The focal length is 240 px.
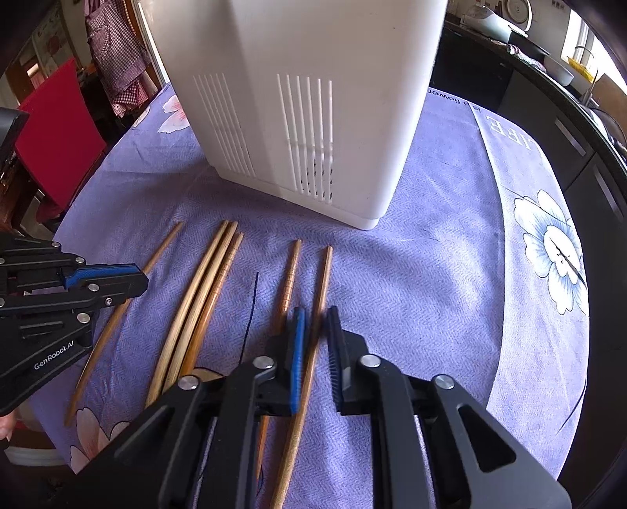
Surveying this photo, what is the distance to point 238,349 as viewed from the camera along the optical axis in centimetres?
12.3

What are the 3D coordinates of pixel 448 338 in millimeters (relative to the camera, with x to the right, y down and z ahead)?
(79, 46, 118)

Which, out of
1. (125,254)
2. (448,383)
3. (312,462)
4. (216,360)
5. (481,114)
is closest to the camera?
(448,383)

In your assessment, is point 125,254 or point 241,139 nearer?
point 241,139

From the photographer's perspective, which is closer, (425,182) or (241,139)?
(241,139)

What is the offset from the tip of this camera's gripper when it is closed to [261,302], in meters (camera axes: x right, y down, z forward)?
(-0.029, -0.011, 0.004)

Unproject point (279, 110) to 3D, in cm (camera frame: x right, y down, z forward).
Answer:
(-1.4, -6.4, 9.0)

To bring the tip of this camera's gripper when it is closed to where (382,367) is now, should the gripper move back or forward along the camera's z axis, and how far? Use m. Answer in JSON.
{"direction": "back", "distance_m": 0.055}

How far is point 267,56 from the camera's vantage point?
6.6 cm

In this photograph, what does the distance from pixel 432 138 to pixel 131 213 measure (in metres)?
0.290

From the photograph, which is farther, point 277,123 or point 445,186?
point 445,186

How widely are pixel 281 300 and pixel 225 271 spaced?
39mm

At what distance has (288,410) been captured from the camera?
6.6cm

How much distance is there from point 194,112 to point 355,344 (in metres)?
0.153

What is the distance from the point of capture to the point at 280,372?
78mm

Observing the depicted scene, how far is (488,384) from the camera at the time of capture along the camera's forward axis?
0.102 meters

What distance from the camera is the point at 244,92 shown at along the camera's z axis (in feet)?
0.287

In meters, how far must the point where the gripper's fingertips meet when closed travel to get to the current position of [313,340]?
0.010

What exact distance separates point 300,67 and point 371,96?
2.8 cm

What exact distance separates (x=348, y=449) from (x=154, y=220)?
0.208 m

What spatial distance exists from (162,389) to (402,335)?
146 mm

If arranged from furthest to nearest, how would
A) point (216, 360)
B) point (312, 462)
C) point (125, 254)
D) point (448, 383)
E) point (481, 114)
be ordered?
point (481, 114) > point (125, 254) > point (216, 360) > point (312, 462) > point (448, 383)

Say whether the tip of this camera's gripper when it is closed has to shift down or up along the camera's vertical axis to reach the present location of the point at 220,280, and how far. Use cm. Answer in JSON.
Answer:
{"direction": "up", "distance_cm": 2.3}

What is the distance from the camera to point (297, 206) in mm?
160

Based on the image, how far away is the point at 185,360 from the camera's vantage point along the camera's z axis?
116mm

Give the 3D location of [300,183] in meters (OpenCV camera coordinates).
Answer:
(-0.006, -0.043, 0.134)

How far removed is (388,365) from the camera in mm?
75
